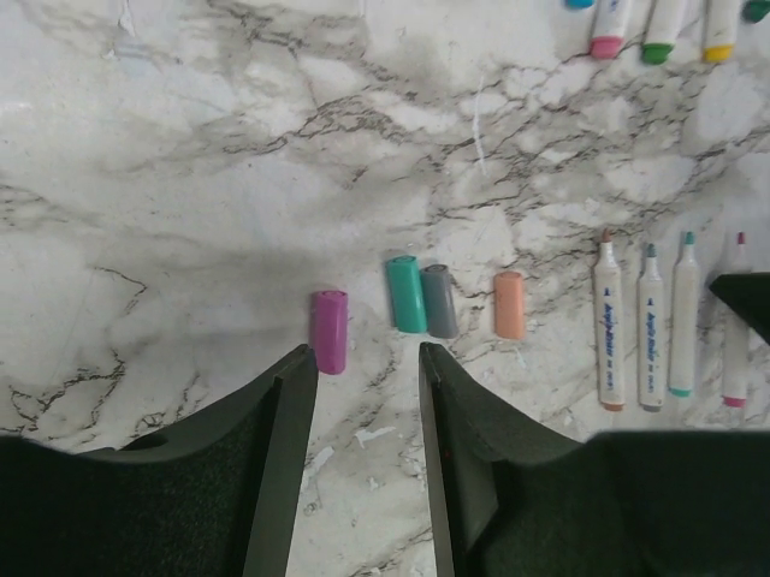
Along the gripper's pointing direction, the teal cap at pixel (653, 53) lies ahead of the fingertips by 15.2 cm.
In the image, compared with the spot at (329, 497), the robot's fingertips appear higher.
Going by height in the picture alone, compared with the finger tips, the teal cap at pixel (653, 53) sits higher.
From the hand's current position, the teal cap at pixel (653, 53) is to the right.
